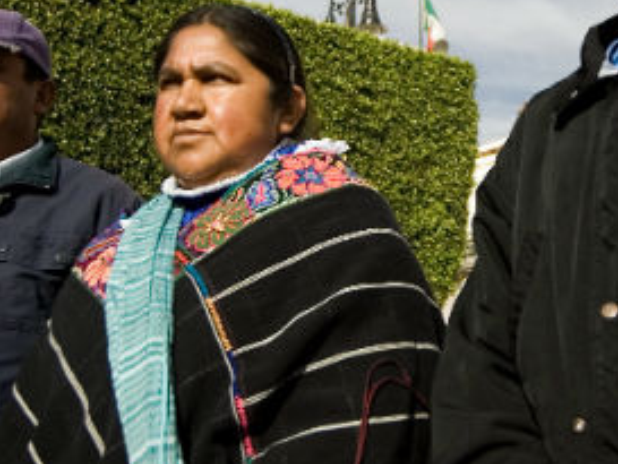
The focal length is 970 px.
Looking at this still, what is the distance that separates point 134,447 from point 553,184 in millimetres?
951

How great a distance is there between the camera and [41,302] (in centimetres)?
250

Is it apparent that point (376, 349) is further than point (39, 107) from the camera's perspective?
No

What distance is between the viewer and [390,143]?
13.4 m

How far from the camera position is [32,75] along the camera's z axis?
9.49 ft

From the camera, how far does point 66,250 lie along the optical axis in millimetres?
2545

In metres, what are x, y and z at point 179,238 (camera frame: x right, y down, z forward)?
(-0.29, 0.02, 2.21)

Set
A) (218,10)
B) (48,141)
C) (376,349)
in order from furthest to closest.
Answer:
(48,141), (218,10), (376,349)

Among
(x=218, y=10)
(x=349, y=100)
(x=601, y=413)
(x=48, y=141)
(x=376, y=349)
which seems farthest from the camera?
(x=349, y=100)

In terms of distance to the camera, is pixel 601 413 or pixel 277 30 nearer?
pixel 601 413

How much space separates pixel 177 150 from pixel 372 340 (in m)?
0.67

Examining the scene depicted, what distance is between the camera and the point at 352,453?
6.19ft

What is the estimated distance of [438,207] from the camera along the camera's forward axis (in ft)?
44.4

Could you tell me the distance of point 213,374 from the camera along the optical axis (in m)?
1.99

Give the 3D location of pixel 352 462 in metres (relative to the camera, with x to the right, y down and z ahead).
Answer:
(0.08, 0.45, 1.88)

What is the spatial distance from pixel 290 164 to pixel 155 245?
357mm

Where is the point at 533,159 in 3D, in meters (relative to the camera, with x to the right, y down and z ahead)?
(0.39, -0.13, 1.68)

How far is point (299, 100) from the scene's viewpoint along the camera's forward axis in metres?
2.46

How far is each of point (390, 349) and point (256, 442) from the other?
327 millimetres

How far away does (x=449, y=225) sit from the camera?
13.6 meters

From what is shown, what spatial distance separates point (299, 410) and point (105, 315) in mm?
487

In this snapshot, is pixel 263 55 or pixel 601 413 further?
pixel 263 55

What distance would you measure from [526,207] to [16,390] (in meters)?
1.27
